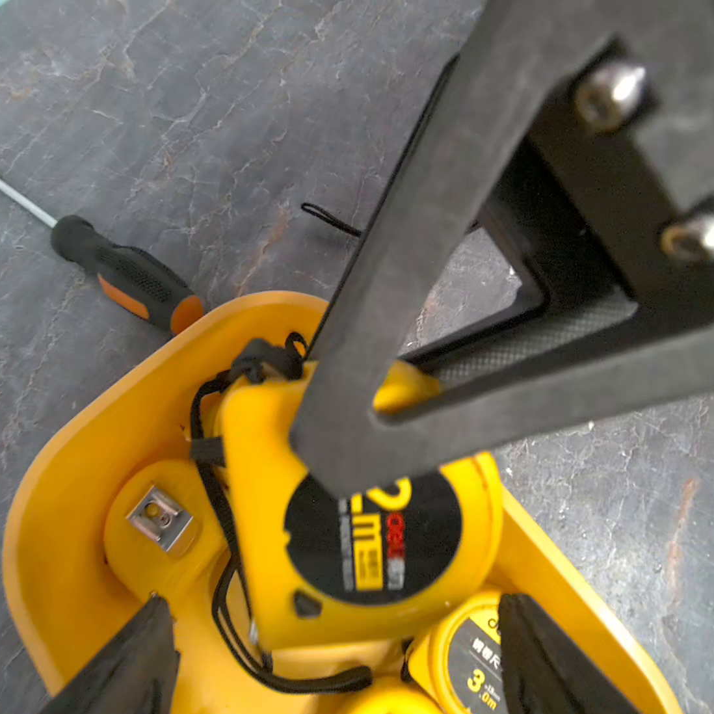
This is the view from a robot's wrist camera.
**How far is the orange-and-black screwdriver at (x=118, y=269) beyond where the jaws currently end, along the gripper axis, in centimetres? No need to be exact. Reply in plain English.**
The orange-and-black screwdriver at (x=118, y=269) lies ahead of the gripper tips, along the gripper axis, by 17 cm.

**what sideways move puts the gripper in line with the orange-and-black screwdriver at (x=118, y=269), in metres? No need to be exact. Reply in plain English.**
The side-to-side move that centers the gripper on the orange-and-black screwdriver at (x=118, y=269) is 0.11 m to the left.

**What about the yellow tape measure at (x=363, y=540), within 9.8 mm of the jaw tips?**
no

